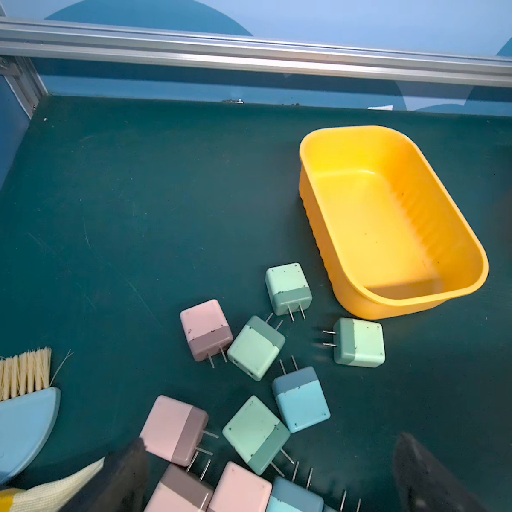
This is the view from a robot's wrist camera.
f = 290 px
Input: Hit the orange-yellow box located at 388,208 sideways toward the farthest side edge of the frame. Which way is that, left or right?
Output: left
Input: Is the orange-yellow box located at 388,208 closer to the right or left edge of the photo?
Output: right
